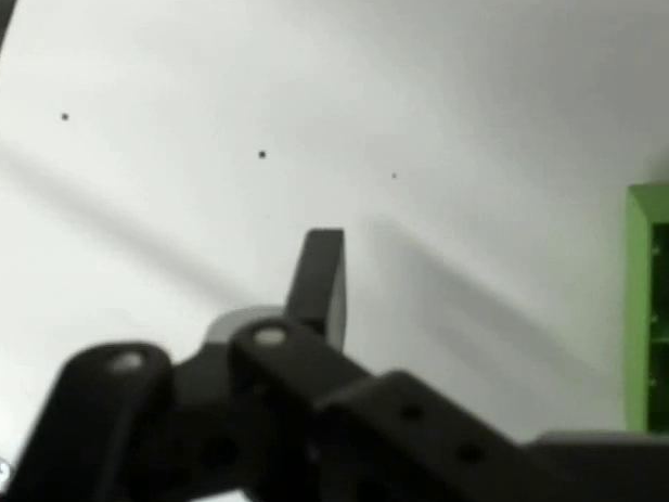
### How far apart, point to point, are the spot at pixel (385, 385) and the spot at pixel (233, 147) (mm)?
105 millimeters

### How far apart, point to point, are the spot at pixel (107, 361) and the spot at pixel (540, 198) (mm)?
111 millimeters

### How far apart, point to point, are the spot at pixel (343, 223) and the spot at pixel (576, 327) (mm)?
64 millimeters

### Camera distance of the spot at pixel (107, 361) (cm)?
It's about 10.9 centimeters away.

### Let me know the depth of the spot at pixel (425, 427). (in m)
It's about 0.088 meters away.

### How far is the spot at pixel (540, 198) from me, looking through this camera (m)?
Roughly 0.183 meters from the viewpoint.

